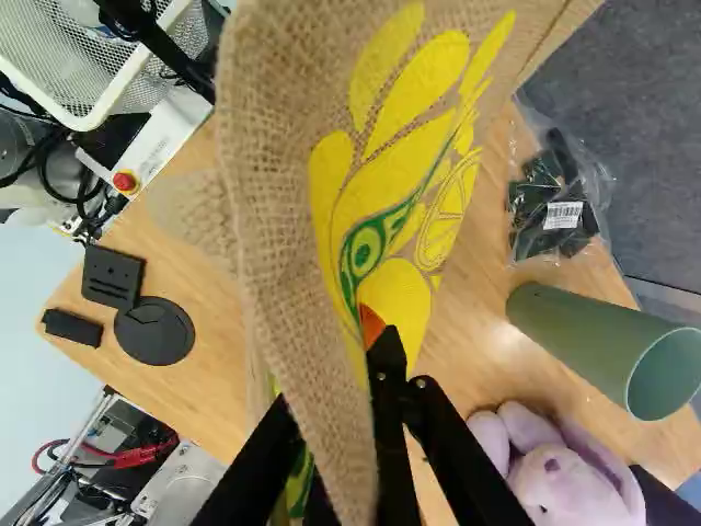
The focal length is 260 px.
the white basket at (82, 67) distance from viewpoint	308 millimeters.
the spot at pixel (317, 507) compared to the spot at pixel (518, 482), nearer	The spot at pixel (317, 507).
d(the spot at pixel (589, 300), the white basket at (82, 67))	654 millimeters.
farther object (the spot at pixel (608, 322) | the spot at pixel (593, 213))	The spot at pixel (593, 213).
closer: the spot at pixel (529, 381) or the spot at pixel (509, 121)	The spot at pixel (509, 121).
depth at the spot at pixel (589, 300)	271 millimeters.
